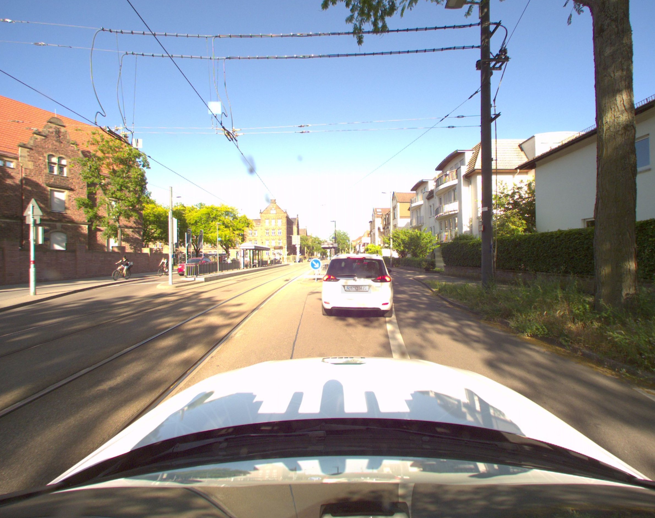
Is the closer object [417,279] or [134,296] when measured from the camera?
[134,296]

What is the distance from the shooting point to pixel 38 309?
9.26 m

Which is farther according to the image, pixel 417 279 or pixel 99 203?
pixel 99 203

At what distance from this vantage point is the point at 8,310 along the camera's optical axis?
9323mm

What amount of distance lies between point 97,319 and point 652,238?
14451mm

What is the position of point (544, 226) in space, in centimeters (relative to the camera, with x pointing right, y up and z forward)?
(1331, 194, 1569)

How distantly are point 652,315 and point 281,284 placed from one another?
544 inches

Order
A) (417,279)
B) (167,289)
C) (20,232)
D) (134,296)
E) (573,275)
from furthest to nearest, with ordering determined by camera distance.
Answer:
(20,232), (417,279), (167,289), (134,296), (573,275)

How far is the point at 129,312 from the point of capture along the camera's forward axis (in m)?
8.46

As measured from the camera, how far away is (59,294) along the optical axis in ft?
40.7

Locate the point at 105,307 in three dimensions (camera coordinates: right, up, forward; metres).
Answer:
(-7.38, -1.61, 9.35)

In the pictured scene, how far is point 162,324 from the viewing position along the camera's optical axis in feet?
21.8

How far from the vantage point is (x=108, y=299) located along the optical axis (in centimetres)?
1121

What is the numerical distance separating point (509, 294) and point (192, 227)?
56546 mm

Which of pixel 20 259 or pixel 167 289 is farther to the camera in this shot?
pixel 20 259

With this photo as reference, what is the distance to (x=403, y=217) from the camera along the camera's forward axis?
4884 centimetres

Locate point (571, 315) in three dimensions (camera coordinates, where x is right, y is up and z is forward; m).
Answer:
(4.58, -1.03, 4.79)

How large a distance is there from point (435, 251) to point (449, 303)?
83.4 ft

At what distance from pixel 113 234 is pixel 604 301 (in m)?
42.1

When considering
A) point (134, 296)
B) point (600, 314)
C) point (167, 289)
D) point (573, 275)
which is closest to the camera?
point (600, 314)

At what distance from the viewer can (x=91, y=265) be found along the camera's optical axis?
2251 cm

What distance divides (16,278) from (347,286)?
21.2m

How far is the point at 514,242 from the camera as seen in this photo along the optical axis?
37.3 feet
